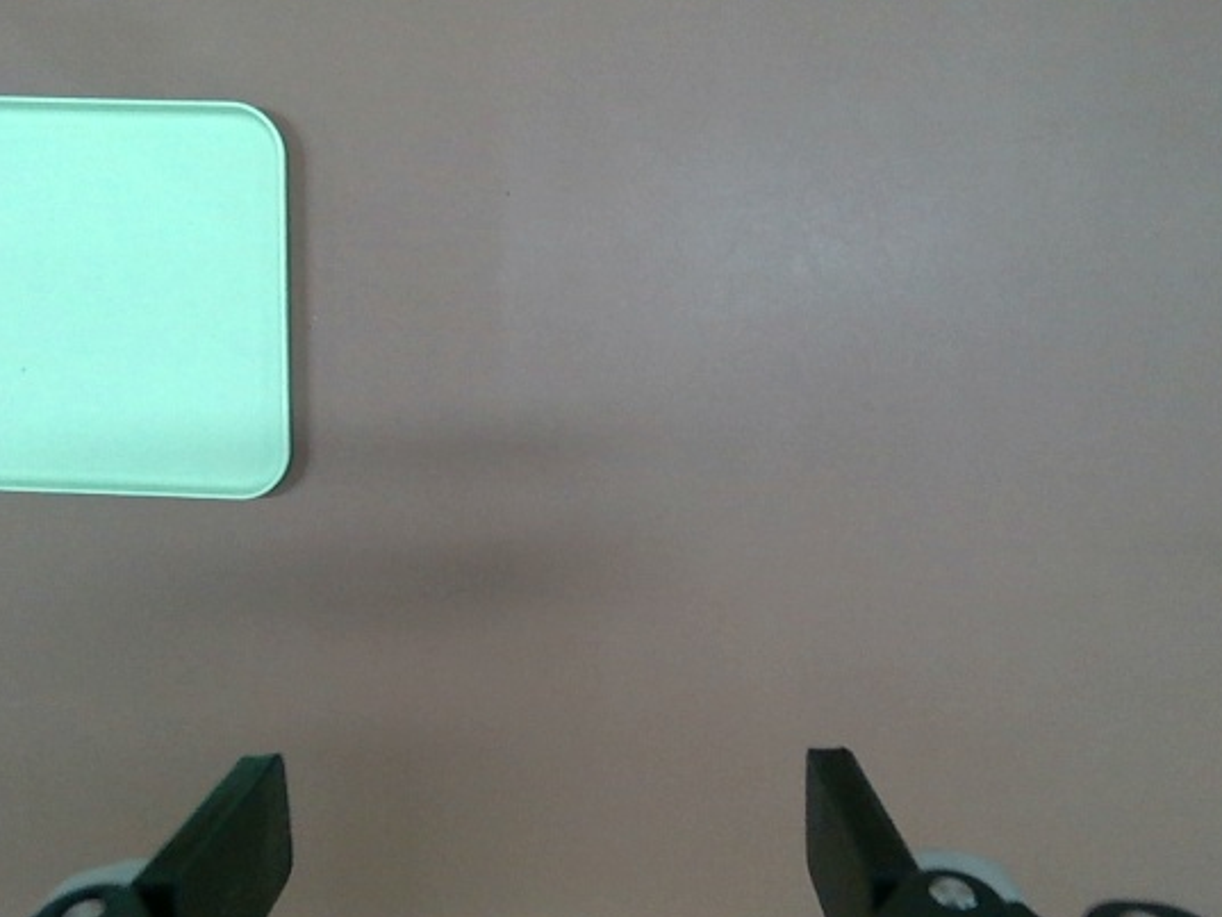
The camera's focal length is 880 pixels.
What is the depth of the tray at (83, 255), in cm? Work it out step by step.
Actual size ≈ 26.7 cm
Opposite edges: (80, 101), (80, 492)
Apparent size = 492 - 101 = 391 px
Depth = focal length · actual size / apparent size = 880 · 26.7 / 391 = 60.1 cm
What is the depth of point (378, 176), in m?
0.59
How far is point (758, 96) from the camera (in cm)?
57.2
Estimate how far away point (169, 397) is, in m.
0.61
